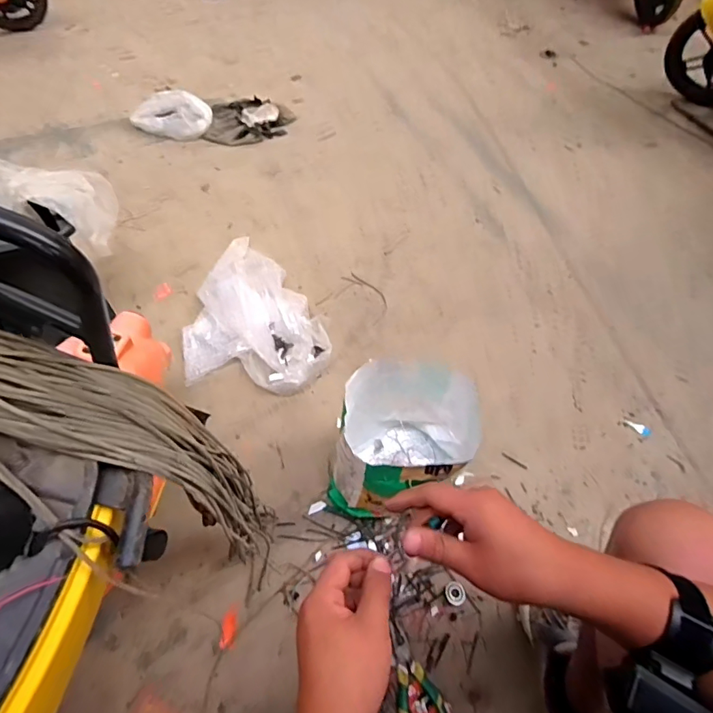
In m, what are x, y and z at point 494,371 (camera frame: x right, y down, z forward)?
(0.324, 0.034, 1.106)

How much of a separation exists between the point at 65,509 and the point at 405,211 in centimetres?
126.9

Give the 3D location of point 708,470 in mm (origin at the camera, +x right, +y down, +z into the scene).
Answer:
(735, 238, 989)

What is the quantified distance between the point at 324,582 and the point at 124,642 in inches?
24.83

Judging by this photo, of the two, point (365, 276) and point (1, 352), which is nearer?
point (1, 352)

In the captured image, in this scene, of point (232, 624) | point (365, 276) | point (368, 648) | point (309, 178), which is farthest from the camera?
point (309, 178)

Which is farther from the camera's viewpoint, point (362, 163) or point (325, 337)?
point (362, 163)

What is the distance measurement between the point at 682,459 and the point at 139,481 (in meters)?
1.063

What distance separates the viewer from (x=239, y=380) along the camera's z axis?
1.084m

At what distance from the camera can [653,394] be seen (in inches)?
42.37

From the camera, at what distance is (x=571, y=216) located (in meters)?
1.462

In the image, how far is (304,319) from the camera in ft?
3.895

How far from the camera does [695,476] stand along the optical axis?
0.986 meters

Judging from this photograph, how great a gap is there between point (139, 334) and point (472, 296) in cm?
82.0

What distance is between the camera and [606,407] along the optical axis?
1.067m

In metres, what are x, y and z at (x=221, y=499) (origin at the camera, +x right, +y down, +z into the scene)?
(-0.137, 0.146, 0.482)

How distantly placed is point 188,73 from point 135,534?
2143mm

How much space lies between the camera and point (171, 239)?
1362 millimetres

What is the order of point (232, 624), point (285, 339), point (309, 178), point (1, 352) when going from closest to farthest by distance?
1. point (1, 352)
2. point (232, 624)
3. point (285, 339)
4. point (309, 178)

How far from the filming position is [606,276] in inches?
51.42

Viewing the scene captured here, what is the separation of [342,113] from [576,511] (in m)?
1.609

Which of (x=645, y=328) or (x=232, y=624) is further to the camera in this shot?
(x=645, y=328)

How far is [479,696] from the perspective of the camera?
76.0 centimetres
